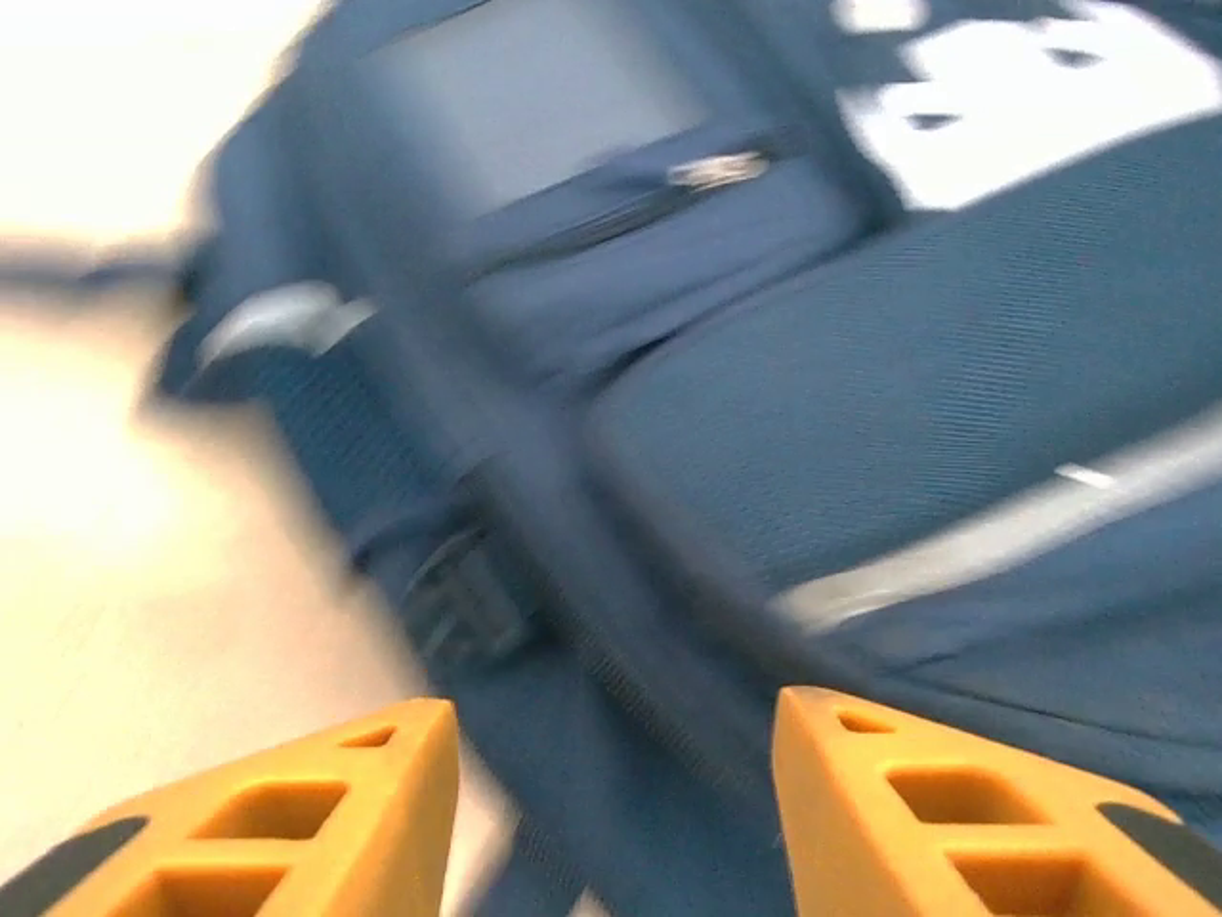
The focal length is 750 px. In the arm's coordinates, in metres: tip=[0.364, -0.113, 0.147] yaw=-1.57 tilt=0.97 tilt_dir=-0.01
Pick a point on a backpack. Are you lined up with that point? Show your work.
Backpack: pixel (638, 339)
Where the gripper would land, going straight down: (599, 793)
Offset right in the image ≈ 0.008 m
Offset up in the image ≈ 0.108 m
Image right, in the arm's axes = (cos(yaw), sin(yaw)) = (cos(-1.57), sin(-1.57)) = (0.001, -1.000)
Image up, in the arm's axes = (-sin(yaw), cos(yaw)) = (1.000, 0.001)
Move = offset right × image right + offset up × image up = 0.008 × (0.001, -1.000) + 0.108 × (1.000, 0.001) = (0.108, -0.008) m
Target = tip + move = (0.364, -0.113) + (0.108, -0.008) = (0.472, -0.121) m
Length of the move = √(0.108² + (-0.008)²) = 0.108 m
Lined up (within 0.02 m)? 0.108 ≥ 0.02, so no
